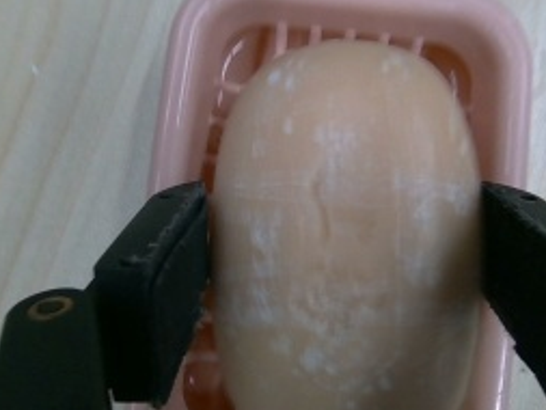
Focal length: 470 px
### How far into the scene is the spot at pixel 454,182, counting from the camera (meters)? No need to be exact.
around 0.08 meters

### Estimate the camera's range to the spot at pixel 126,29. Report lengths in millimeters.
around 140 millimeters

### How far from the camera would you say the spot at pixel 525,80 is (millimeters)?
around 103 millimeters

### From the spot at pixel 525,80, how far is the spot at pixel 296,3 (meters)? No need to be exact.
around 0.06 meters

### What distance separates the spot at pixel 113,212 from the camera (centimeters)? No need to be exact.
around 14 centimeters

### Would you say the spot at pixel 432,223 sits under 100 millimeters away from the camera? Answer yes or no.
yes

